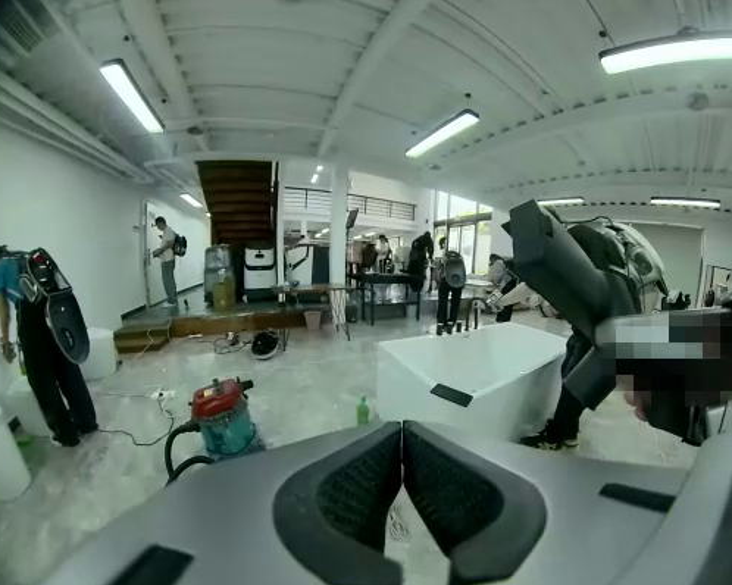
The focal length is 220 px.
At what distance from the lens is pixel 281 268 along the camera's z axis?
3894mm

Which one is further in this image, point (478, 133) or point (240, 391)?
point (478, 133)

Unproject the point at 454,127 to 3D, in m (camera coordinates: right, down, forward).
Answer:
(0.837, -1.718, 1.893)

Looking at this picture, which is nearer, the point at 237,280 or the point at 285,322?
the point at 285,322

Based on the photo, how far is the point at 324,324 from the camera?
144.68 inches

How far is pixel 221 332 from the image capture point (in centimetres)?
305.3

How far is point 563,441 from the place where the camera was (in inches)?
34.20

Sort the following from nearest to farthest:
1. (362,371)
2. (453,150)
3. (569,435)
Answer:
(569,435) < (362,371) < (453,150)

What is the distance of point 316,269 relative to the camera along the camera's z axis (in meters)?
3.864

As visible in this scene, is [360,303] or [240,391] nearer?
[240,391]

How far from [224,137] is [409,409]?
391.3 centimetres

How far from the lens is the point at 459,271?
2.923 metres

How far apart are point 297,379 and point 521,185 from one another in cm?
491.5

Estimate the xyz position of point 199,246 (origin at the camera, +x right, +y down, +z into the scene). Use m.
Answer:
(-4.378, -1.260, 5.277)

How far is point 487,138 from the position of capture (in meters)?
2.411

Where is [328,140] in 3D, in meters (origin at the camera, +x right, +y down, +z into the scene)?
(-0.545, -2.021, 2.715)

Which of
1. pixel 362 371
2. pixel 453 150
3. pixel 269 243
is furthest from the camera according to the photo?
pixel 269 243

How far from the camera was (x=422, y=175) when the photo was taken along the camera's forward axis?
12.389 ft

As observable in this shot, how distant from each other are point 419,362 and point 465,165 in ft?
11.490

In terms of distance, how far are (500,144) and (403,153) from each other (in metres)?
1.512

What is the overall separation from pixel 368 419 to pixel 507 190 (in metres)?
4.919

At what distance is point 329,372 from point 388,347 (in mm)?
1029

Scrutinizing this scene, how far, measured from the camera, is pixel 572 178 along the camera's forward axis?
2641mm
